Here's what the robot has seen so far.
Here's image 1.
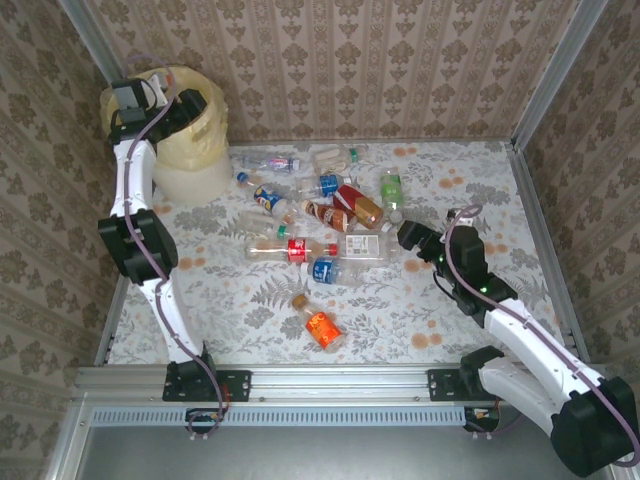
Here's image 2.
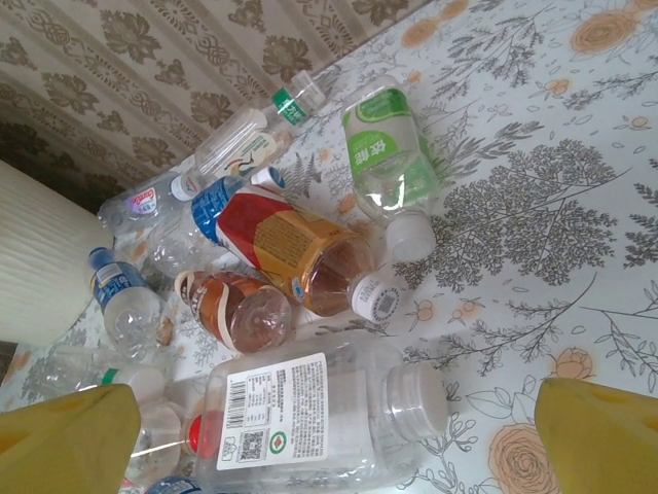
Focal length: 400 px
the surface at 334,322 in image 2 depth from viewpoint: 318 mm
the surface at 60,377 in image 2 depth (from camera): 509 mm
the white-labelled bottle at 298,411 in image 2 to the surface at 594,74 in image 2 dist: 308 mm
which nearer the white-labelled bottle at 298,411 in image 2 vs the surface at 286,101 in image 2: the white-labelled bottle at 298,411 in image 2
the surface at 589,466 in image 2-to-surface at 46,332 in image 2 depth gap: 480 mm
